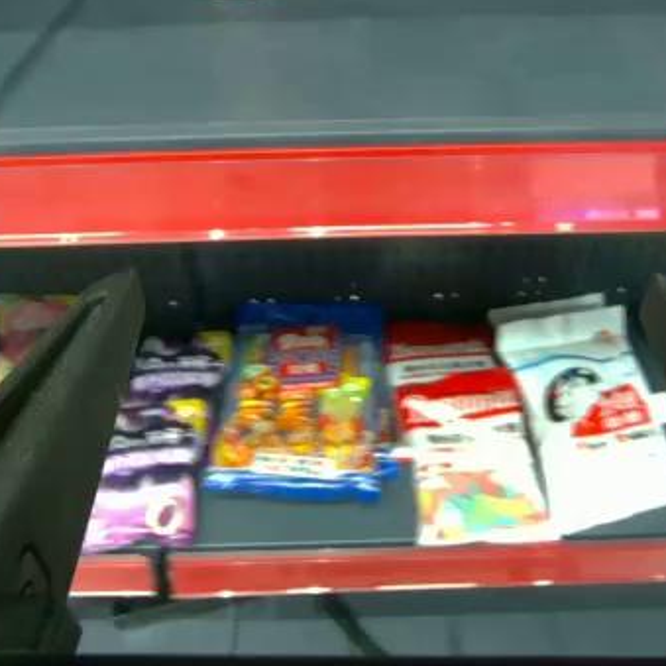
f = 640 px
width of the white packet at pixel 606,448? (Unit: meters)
approximately 0.125m
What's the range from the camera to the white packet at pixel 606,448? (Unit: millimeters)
approximately 613mm
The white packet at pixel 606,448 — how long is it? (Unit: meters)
approximately 0.212m
